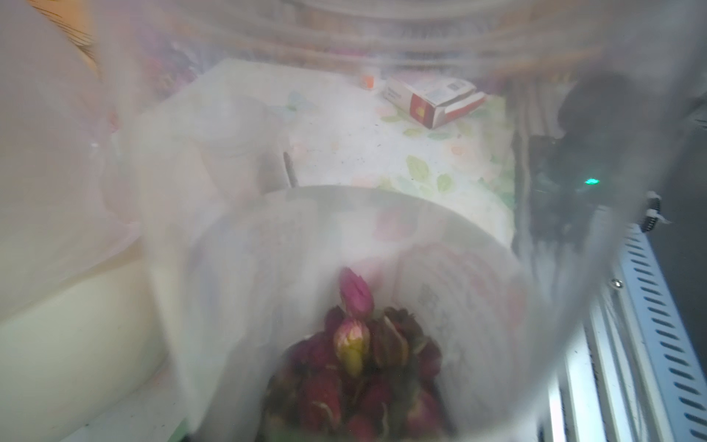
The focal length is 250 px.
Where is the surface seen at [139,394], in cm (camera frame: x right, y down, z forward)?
(-18.4, 15.1, 22.1)

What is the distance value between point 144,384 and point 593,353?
1.379 ft

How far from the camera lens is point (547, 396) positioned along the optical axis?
21.7cm

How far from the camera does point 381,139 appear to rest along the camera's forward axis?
1.106 feet

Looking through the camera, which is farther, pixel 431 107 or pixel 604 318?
pixel 431 107

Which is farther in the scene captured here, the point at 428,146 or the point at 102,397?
the point at 428,146

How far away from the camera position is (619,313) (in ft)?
0.840

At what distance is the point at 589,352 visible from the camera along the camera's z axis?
23.7 centimetres

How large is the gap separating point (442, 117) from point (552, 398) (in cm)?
31.2

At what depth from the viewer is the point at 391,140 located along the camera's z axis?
13.33 inches

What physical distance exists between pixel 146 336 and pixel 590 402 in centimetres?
38.1

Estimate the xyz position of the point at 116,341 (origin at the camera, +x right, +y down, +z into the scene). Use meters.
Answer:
(-0.167, 0.087, 0.180)

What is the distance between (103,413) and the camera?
0.700 ft

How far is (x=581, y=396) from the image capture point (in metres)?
0.216

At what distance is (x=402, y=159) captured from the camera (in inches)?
13.11

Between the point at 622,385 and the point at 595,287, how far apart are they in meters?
0.089
